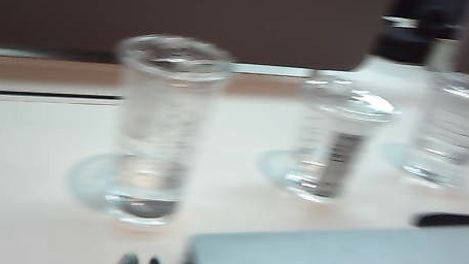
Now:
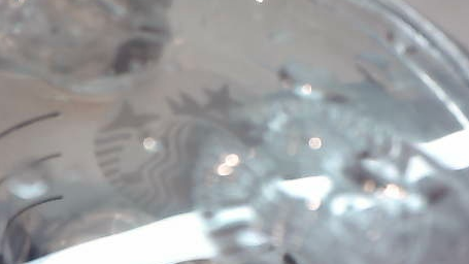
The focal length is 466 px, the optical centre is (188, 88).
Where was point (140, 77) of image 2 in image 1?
[169, 219]
